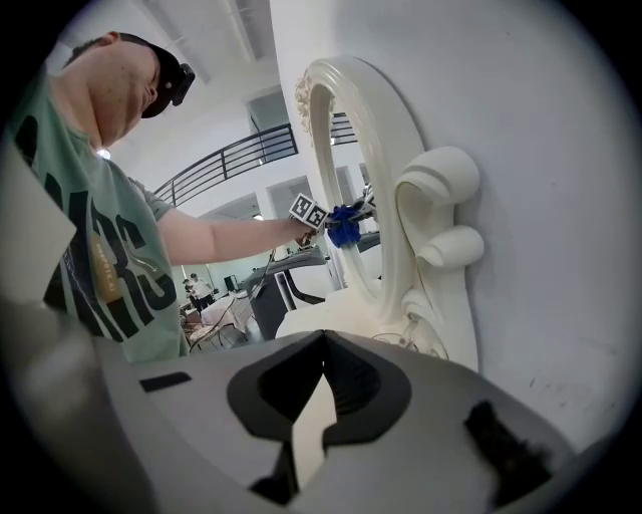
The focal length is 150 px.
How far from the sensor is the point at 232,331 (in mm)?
2232

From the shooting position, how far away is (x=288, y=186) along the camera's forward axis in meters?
2.868

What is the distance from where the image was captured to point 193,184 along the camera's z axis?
2748 millimetres

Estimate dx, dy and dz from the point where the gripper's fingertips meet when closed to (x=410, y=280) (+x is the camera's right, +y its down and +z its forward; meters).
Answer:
(0.106, -0.026, 0.048)

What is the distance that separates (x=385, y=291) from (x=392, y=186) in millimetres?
138

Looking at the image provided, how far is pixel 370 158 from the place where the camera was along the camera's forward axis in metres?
0.131

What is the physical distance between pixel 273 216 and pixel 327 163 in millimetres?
2451

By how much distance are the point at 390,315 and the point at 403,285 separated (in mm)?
74

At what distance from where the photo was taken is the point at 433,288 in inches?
4.57

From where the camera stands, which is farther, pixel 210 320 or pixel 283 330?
pixel 210 320

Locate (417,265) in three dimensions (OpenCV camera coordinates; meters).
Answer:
(0.087, 0.009, 0.124)

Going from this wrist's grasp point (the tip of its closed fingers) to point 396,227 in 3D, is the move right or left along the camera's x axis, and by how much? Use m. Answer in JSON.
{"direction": "right", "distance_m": 0.078}

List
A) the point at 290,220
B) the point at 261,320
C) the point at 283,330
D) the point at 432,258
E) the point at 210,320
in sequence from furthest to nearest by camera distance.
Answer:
the point at 210,320 > the point at 261,320 > the point at 283,330 > the point at 290,220 > the point at 432,258

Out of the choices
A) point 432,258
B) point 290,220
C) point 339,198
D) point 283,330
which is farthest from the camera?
point 283,330

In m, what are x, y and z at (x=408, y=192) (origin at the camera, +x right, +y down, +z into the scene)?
(0.066, -0.048, 0.101)

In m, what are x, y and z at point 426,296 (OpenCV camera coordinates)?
(0.101, 0.039, 0.127)

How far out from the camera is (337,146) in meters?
2.697

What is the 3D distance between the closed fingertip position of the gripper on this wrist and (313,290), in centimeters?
107.3

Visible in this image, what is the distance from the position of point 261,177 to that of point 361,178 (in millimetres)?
1990

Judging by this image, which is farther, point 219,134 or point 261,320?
point 219,134

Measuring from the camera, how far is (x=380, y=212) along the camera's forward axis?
15.1 centimetres

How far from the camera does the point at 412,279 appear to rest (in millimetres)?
153

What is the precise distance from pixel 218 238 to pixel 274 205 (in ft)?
9.093

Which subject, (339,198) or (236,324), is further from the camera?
(236,324)

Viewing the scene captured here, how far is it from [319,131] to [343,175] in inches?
108.91

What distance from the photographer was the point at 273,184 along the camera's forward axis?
2.695 metres

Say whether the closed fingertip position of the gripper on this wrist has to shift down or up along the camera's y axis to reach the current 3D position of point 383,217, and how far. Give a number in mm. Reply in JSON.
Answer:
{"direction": "up", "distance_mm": 93}
